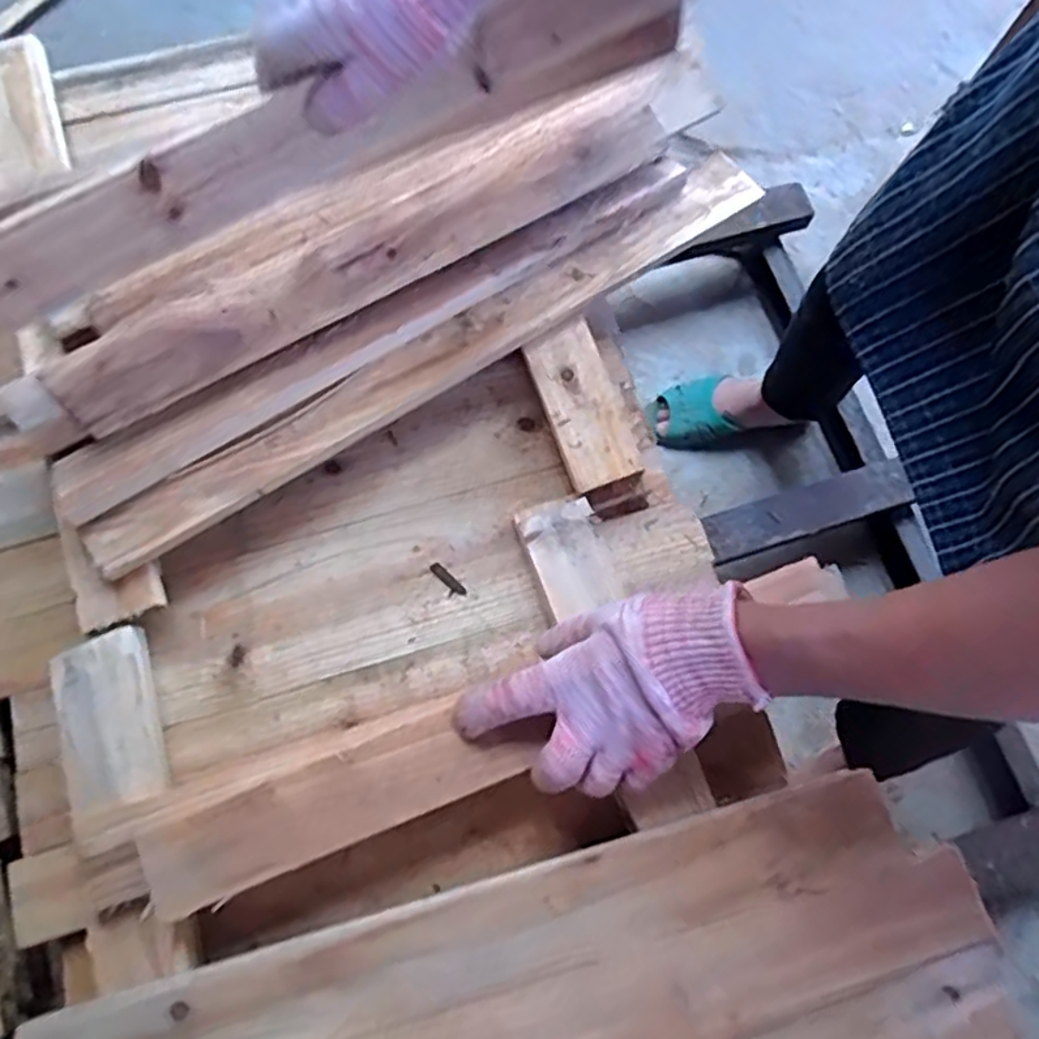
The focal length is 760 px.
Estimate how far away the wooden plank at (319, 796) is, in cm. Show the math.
Edge pixels: (152, 894), (546, 724)
True size ~ 25.6 cm
Size in the image = sqrt((546 - 152)**2 + (894 - 724)**2) = 429 px
Distance = focal length * true size / size in the image = 760 * 25.6 / 429 = 45.4 cm
